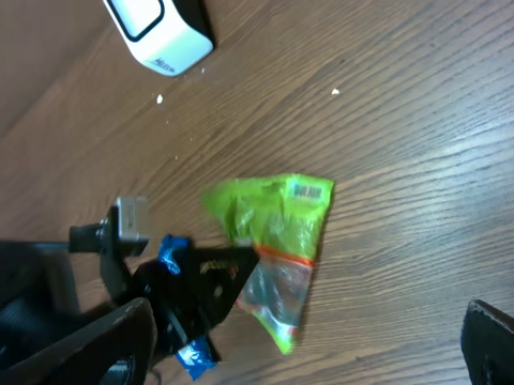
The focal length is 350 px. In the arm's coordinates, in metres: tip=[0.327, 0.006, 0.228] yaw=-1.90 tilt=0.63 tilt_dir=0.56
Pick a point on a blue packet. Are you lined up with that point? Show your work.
Blue packet: pixel (196, 357)
Going straight down, the gripper lands at: (441, 220)
Gap right in the image ≈ -0.285 m
Gap up in the image ≈ -0.193 m
Image right, in the arm's axes = (cos(yaw), sin(yaw)) = (cos(-1.90), sin(-1.90)) = (-0.323, -0.946)
Image up, in the arm's axes = (-sin(yaw), cos(yaw)) = (0.946, -0.323)
Move = gap right × image right + gap up × image up = -0.285 × (-0.323, -0.946) + (-0.193) × (0.946, -0.323) = (-0.091, 0.332) m
Target = tip + move = (0.327, 0.006) + (-0.091, 0.332) = (0.236, 0.338) m
Distance to move = √((-0.091)² + 0.332²) = 0.344 m
Lined up (within 0.02 m)? 0.344 ≥ 0.02, so no
